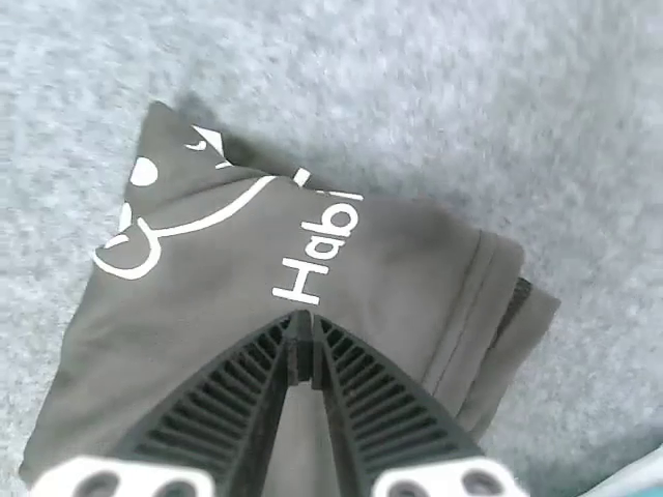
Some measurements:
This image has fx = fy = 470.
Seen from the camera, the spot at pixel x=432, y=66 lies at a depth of 19.1 cm.
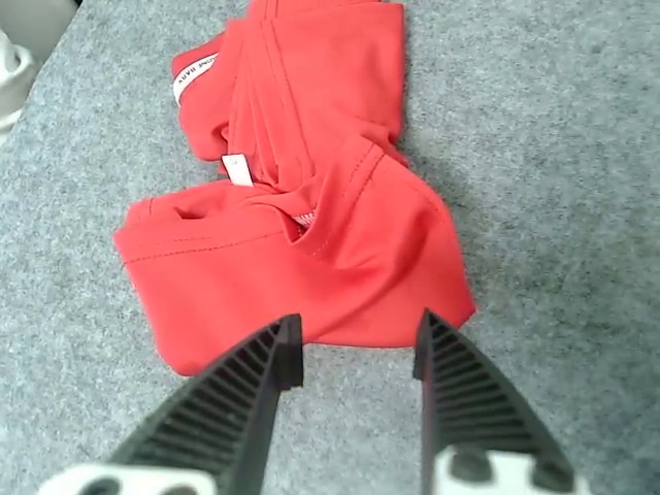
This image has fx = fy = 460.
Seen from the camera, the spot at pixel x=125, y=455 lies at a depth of 8.0 cm.
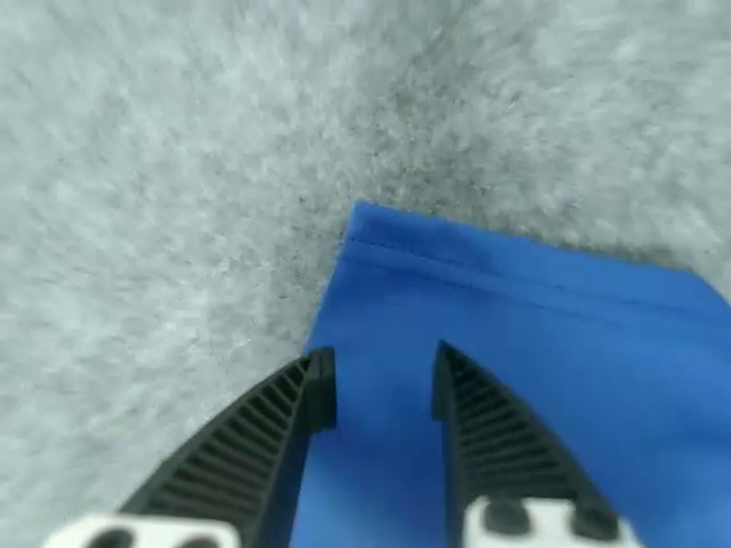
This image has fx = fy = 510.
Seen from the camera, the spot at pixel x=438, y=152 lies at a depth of 15.1 cm.
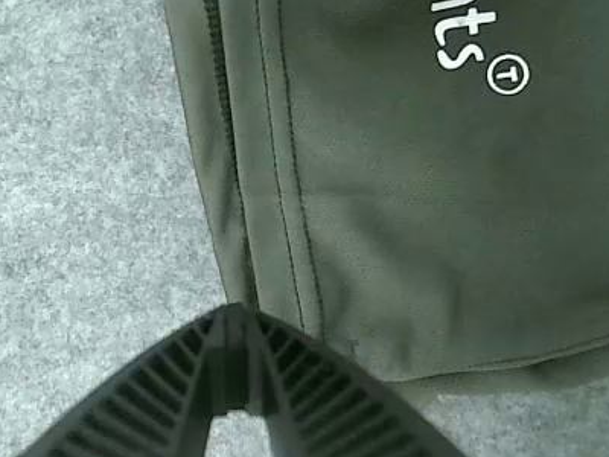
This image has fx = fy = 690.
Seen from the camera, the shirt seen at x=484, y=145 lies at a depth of 20.9 cm.
